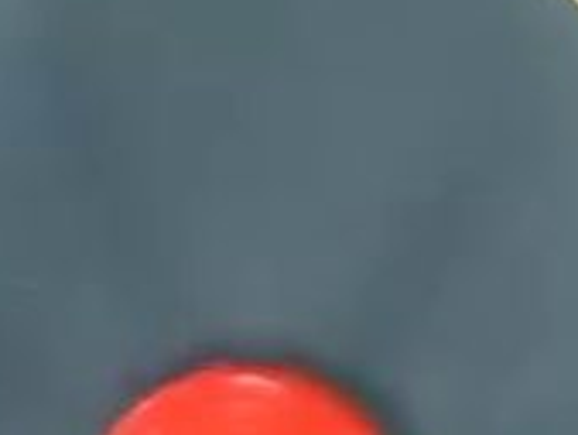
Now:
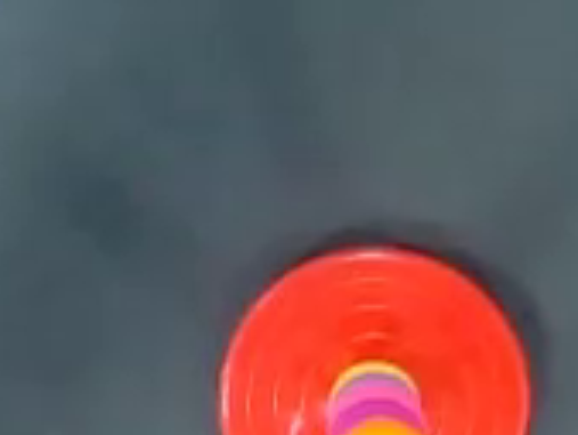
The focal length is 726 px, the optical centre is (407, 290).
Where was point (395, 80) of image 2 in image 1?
[235, 179]
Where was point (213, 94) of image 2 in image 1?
[65, 218]
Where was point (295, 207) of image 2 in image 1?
[151, 324]
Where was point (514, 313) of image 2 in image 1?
[384, 408]
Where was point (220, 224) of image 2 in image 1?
[84, 348]
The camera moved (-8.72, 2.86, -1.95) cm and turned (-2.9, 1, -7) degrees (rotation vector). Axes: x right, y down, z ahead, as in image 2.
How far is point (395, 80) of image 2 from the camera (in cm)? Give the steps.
Same point in image 1: (235, 179)
Lens distortion: too large to triangulate
Depth: about 41.2 cm
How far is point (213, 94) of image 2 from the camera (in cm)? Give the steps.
Same point in image 1: (65, 218)
Lens distortion: too large to triangulate
Depth: about 40.6 cm
